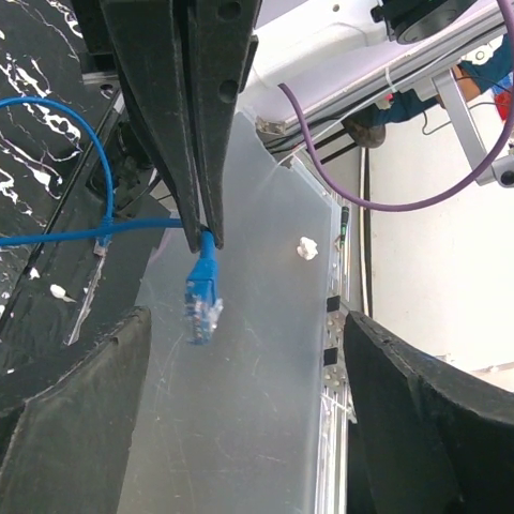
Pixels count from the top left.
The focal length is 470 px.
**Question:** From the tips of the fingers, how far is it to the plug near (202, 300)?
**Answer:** around 14 millimeters

